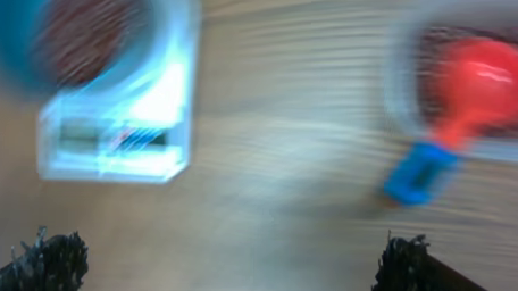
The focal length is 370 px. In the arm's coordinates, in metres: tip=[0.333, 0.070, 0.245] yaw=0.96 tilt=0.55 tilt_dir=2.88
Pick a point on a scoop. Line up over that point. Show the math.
Scoop: pixel (492, 86)
Where the gripper would land: (293, 182)
Offset right in the picture ~ 0.154 m
Offset up in the picture ~ 0.078 m
Picture right, in the arm's axes = (cos(yaw), sin(yaw)) = (cos(0.96), sin(0.96)) = (0.574, 0.819)
Picture up, in the arm's axes = (-sin(yaw), cos(yaw)) = (-0.819, 0.574)
Move = offset right * picture right + offset up * picture up = 0.154 * (0.574, 0.819) + 0.078 * (-0.819, 0.574) = (0.025, 0.171) m
New position = tip + move = (0.333, 0.070) + (0.025, 0.171) = (0.358, 0.241) m
Length of the move = sqrt(0.025**2 + 0.171**2) = 0.173 m
Already lined up (within 0.02 m)? 0.173 >= 0.02, so no
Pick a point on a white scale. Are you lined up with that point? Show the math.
White scale: pixel (114, 133)
Where the gripper would land: (293, 182)
Offset right in the picture ~ -0.179 m
Offset up in the picture ~ 0.046 m
Picture right, in the arm's axes = (cos(yaw), sin(yaw)) = (cos(0.96), sin(0.96)) = (0.574, 0.819)
Picture up, in the arm's axes = (-sin(yaw), cos(yaw)) = (-0.819, 0.574)
Move = offset right * picture right + offset up * picture up = -0.179 * (0.574, 0.819) + 0.046 * (-0.819, 0.574) = (-0.140, -0.120) m
New position = tip + move = (0.333, 0.070) + (-0.140, -0.120) = (0.193, -0.050) m
Length of the move = sqrt((-0.140)**2 + (-0.120)**2) = 0.184 m
Lined up (within 0.02 m)? 0.184 >= 0.02, so no
